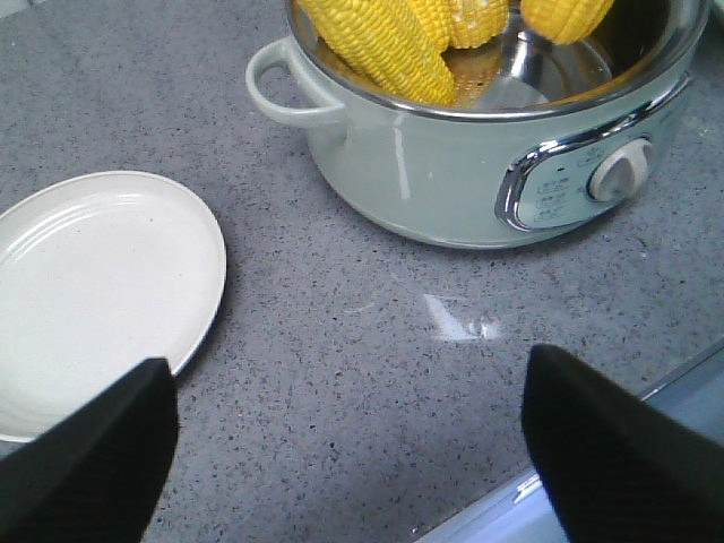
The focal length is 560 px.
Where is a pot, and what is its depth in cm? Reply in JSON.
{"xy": [567, 132], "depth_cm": 27.4}
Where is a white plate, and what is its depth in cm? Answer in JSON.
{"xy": [114, 255], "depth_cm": 40.5}
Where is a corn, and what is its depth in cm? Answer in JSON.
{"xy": [563, 22], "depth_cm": 33.4}
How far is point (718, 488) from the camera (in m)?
0.07
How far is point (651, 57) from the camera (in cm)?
28.4
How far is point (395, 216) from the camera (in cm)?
34.7
